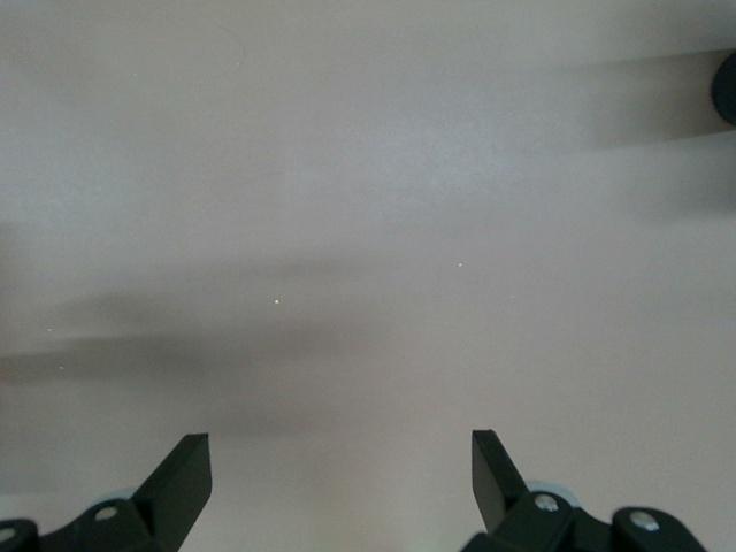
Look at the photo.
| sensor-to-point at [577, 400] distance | 61.7 cm |
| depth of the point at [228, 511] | 64.8 cm |
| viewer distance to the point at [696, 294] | 59.0 cm |
